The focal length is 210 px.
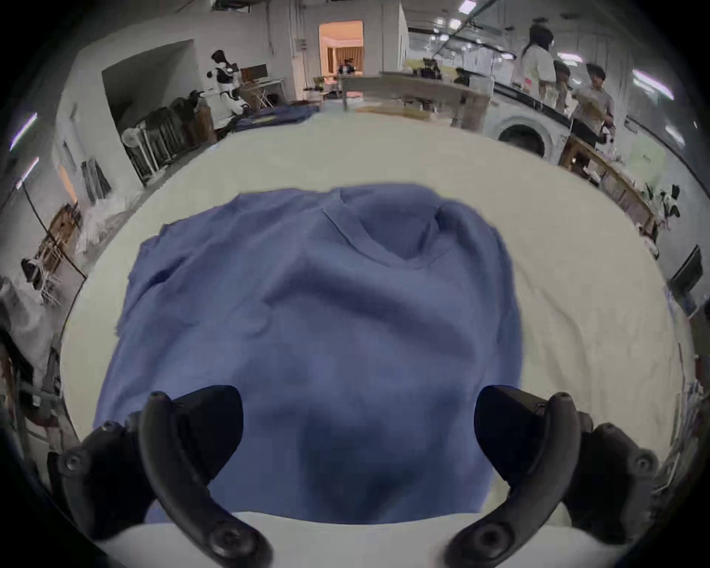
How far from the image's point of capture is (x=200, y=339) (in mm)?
110

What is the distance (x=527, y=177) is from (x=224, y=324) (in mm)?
617

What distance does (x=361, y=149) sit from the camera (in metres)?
0.34

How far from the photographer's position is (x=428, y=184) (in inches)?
10.64

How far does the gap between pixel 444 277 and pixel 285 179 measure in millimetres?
259

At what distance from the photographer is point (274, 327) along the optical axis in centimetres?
12.0

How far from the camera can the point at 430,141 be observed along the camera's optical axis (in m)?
0.41

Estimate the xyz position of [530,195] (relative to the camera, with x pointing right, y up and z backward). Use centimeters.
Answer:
(33.8, 17.3, -29.2)

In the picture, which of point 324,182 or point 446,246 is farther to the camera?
point 324,182

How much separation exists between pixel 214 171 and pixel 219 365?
418 millimetres

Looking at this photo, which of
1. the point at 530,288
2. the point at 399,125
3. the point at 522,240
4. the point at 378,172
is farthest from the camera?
the point at 399,125

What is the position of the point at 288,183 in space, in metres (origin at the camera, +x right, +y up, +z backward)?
(-0.095, 0.144, -0.268)

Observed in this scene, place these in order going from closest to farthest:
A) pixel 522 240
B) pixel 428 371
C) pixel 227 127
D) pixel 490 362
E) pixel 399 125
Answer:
pixel 428 371, pixel 490 362, pixel 522 240, pixel 399 125, pixel 227 127

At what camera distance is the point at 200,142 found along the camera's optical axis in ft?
8.74

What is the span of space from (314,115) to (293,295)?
73.3cm

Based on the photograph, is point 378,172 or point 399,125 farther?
point 399,125

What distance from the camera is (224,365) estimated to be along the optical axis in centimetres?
10.1

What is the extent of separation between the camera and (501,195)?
275 millimetres

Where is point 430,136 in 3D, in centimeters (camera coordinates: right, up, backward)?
(19.6, 38.7, -44.0)

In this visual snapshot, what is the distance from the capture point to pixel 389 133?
0.42 meters

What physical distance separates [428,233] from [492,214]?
143 millimetres

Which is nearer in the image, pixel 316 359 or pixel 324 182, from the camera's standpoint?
pixel 316 359

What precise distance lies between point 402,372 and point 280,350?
0.230 feet
